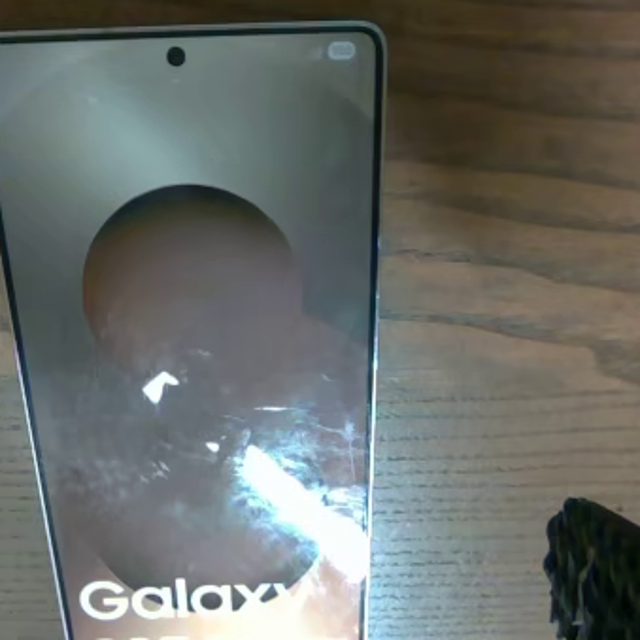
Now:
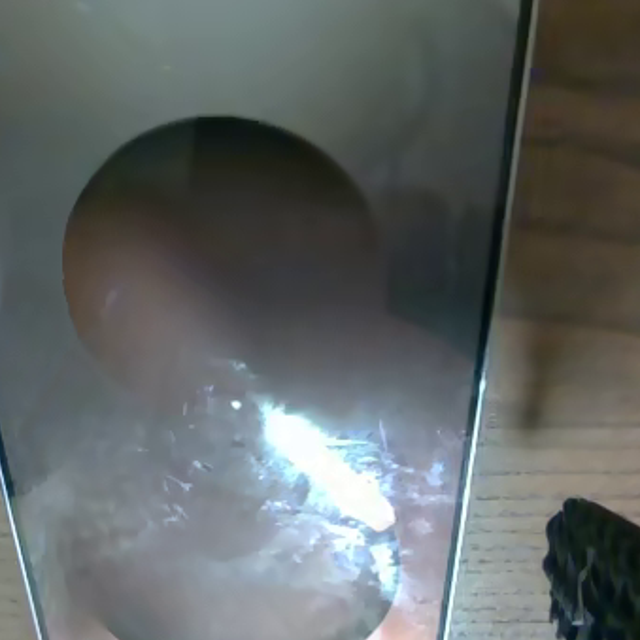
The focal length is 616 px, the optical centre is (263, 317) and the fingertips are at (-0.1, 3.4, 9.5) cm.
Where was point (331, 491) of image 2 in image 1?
[273, 448]
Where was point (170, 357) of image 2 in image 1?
[157, 351]
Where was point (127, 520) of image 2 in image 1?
[124, 474]
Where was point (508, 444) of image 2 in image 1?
[406, 414]
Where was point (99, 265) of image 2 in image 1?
[107, 286]
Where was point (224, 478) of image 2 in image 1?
[196, 440]
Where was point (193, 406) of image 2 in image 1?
[173, 387]
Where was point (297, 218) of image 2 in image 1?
[242, 250]
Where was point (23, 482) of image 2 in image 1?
[47, 445]
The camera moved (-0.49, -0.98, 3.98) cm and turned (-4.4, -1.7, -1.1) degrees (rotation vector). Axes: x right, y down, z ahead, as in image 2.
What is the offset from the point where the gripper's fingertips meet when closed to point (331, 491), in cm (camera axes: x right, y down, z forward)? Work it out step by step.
Same point in image 1: (273, 448)
Lens distortion: small
With the camera's turn undone = (273, 448) rotated by (4.4, 1.7, 1.1) degrees = (289, 400)
Shift in y = 400 - 491 = -91 px
Pixels from centre = 400 - 317 = 83 px
Depth = (focal length * move down - pixels from centre * move ahead) / shift = (616 * (-0.98) - 83 * 3.98) / (-91) = (-603.68 - 330.34) / (-91) = -934.02 / (-91) = 10.3 cm
Right of the camera = (x - centre x) * depth / focal length = (331 - 263) * 10.3 / 616 = 1.1 cm
Down from the camera = (y - centre y) * depth / focal length = (491 - 317) * 10.3 / 616 = 2.9 cm
Offset = (right, down, depth) - fingertips = (1.1, 2.9, 10.3) - (-0.1, 3.4, 9.5) = (1.2, -0.5, 0.8) cm
Would closing now pinch that exact spot? maybe
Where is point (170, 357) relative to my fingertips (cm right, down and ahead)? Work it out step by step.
Same point in image 1: (157, 351)
Lens distortion: small
With the camera's turn undone = (157, 351) rotated by (4.4, 1.7, 1.1) degrees = (176, 302)
Shift in y = 302 - 357 = -55 px
Pixels from centre = 302 - 317 = -15 px
Depth = (focal length * move down - pixels from centre * move ahead) / shift = (616 * (-0.98) - (-15) * 3.98) / (-55) = (-603.68 - (-59.7)) / (-55) = -543.98 / (-55) = 9.9 cm
Right of the camera = (x - centre x) * depth / focal length = (170 - 263) * 9.9 / 616 = -1.5 cm
Down from the camera = (y - centre y) * depth / focal length = (357 - 317) * 9.9 / 616 = 0.6 cm
Offset = (right, down, depth) - fingertips = (-1.5, 0.6, 9.9) - (-0.1, 3.4, 9.5) = (-1.4, -2.8, 0.4) cm
Would closing now pinch that exact spot? no
